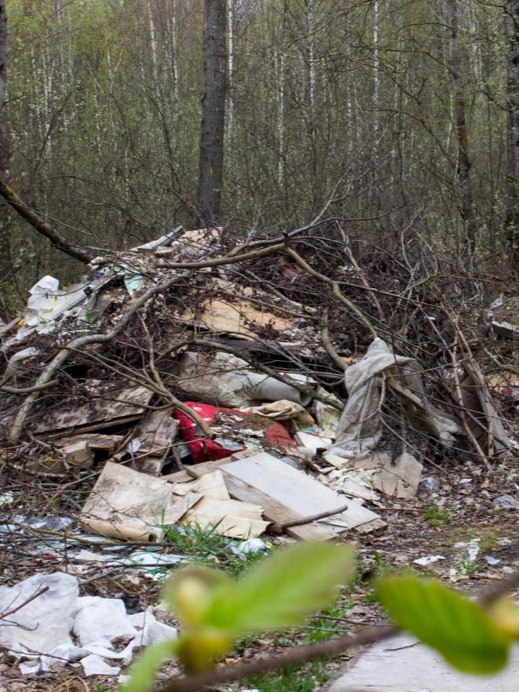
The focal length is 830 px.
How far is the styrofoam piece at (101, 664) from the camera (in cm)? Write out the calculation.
Opposite edges: (82, 667), (120, 667)
Physical size ~ 15.3 cm
Size in pixels = 120 - 82 = 38 px
Distance from the camera = focal length * physical size / size in pixels = 830 * 15.3 / 38 = 334.2 cm
